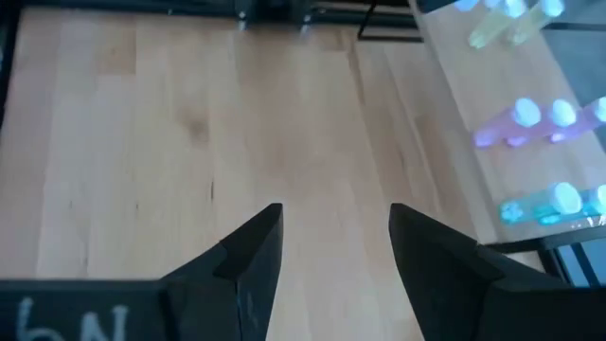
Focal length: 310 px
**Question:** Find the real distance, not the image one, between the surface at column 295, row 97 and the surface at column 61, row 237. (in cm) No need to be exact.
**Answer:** Roughly 35 cm.

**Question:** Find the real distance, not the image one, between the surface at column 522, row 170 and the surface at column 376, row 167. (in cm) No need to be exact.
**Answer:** Roughly 18 cm.

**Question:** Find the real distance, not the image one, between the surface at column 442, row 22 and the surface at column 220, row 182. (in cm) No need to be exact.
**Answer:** Roughly 36 cm.

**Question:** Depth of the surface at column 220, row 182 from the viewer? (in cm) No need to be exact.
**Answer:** Roughly 40 cm.

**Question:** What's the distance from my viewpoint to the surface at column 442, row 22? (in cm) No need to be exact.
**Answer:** Roughly 40 cm.

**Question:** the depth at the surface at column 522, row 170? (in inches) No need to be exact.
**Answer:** Roughly 13 in.

